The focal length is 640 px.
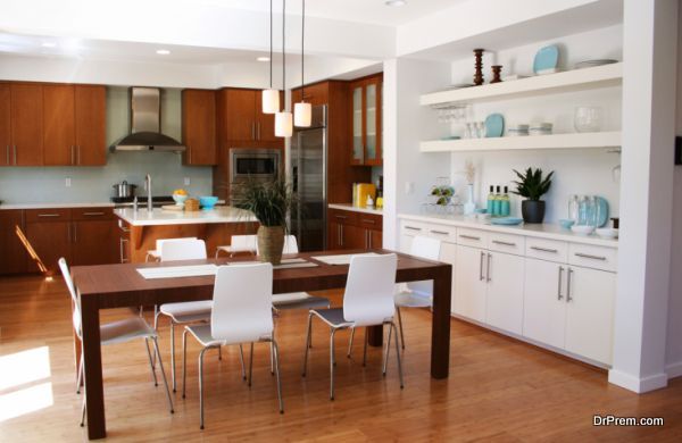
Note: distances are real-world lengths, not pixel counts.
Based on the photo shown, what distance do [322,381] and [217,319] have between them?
40.6 inches

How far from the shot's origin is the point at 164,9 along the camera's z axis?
5.11 m

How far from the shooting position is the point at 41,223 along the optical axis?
7.68 metres

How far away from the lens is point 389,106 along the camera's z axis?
6168 mm

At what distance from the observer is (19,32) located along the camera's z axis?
4719mm

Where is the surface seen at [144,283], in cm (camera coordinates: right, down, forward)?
(-104, 33, 339)

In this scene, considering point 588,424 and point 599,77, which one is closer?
point 588,424

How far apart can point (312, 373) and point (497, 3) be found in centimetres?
306

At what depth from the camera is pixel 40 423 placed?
3.35 metres

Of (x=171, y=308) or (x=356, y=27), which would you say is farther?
(x=356, y=27)

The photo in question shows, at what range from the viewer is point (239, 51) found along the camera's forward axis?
282 inches

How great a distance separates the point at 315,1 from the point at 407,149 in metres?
1.70

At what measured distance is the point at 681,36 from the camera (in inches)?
151

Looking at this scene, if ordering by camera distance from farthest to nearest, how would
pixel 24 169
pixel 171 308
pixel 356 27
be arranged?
pixel 24 169 > pixel 356 27 > pixel 171 308

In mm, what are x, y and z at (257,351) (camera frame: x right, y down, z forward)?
(-598, 932, 4582)

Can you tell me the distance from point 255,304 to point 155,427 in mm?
809

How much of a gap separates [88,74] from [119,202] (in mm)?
1624

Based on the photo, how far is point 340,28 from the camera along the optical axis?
5.77m

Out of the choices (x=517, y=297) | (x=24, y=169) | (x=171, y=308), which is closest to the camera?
(x=171, y=308)

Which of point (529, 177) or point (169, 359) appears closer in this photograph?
point (169, 359)

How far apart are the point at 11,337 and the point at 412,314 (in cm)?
332

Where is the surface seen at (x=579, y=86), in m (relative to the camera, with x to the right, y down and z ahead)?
(1.77, -1.00, 4.75)

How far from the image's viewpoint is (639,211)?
378 cm
